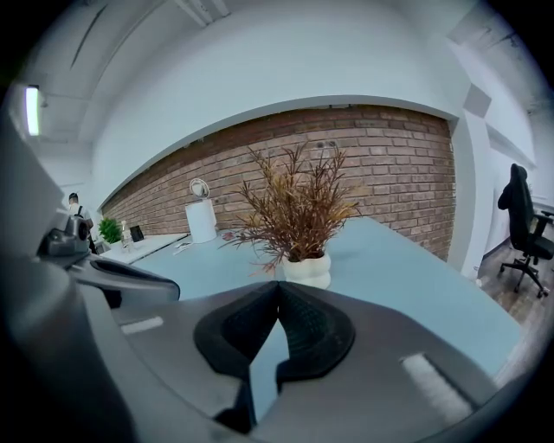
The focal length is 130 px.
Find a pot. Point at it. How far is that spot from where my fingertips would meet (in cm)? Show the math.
Where the fingertips would meet: pixel (271, 279), depth ≈ 10.7 cm
Pot: pixel (307, 270), depth ≈ 21.4 cm
Ahead = object depth - fingertip depth = 21.4 - 10.7 = 10.7 cm
Right of the fingertips ≈ 5.6 cm
Down from the fingertips ≈ 3.7 cm
Straight-line distance = √(ahead² + right² + down²) = √(10.7² + 5.6² + 3.7²) = 12.6 cm
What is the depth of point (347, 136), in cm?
61.4
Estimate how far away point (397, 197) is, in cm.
62.5
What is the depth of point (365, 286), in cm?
21.1
